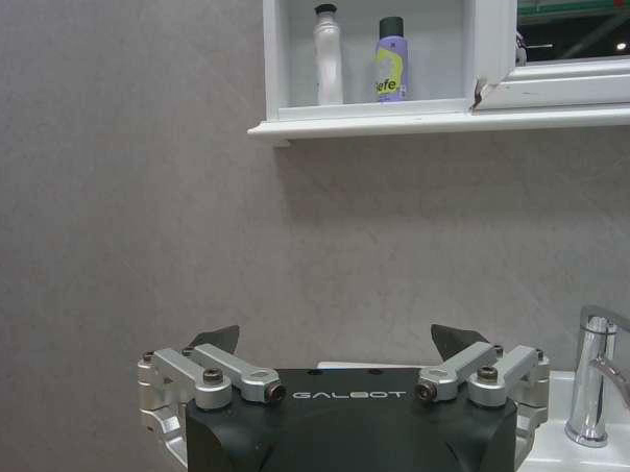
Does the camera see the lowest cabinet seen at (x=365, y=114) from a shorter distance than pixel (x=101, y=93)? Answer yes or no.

yes

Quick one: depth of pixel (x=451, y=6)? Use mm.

about 618 millimetres

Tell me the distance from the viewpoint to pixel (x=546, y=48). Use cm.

about 55.8 centimetres

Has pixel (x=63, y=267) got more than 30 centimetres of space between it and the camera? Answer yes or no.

yes

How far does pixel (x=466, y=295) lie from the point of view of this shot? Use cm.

about 63.8 centimetres

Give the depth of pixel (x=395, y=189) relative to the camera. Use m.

about 0.631 metres

